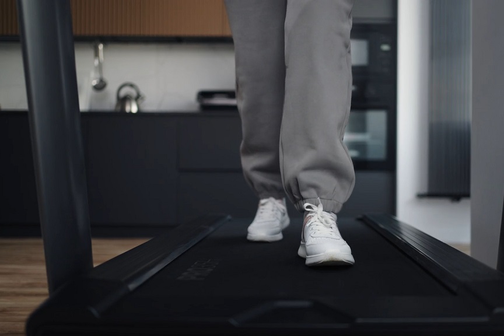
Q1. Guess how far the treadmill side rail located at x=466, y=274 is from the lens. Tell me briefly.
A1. Close to 1053 mm.

